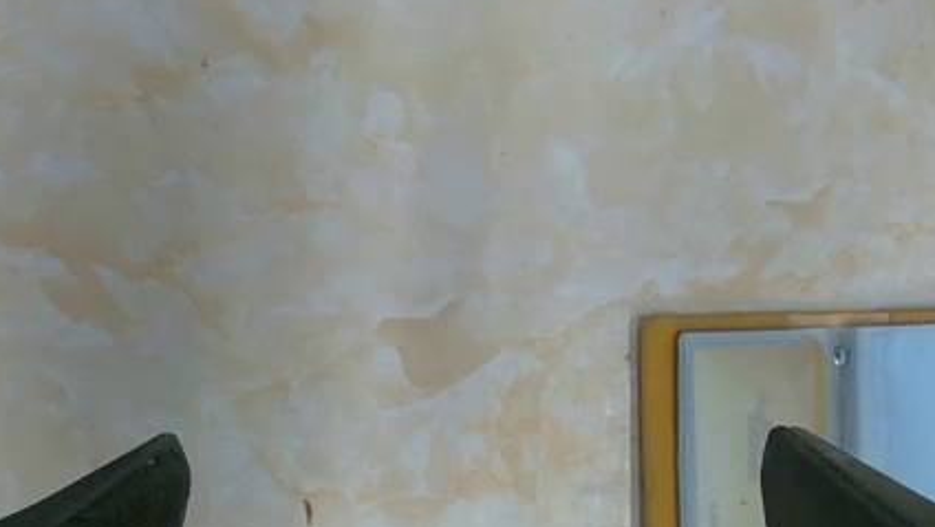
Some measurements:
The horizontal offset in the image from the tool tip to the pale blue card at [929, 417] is 17cm to the right.
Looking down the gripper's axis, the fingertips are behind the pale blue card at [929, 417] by 12cm.
